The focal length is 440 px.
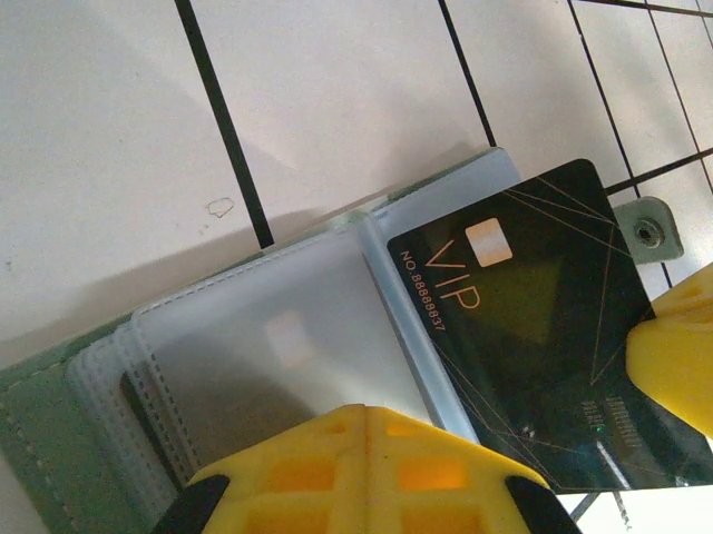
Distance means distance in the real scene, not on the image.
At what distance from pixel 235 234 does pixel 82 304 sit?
3.5cm

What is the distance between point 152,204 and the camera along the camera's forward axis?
0.096 meters

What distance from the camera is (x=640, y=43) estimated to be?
0.258 meters

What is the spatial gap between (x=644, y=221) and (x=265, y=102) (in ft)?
0.387

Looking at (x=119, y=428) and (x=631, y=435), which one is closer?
(x=119, y=428)

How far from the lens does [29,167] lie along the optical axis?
0.085 meters

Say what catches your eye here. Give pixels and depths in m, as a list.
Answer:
- black VIP card (536,345): 0.108 m

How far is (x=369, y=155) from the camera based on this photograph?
131 millimetres

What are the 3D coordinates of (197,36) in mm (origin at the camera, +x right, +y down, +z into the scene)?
(-39, -58, 109)

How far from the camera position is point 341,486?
0.204ft

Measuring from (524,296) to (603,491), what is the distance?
54 millimetres

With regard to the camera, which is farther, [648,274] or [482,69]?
[648,274]

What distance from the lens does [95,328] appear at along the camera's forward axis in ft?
0.281

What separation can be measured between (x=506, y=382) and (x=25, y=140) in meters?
0.120

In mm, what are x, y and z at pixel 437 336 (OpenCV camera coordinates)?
(22, 18, 117)

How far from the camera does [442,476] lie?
0.072m

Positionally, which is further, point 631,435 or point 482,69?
point 482,69

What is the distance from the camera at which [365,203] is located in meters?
0.127
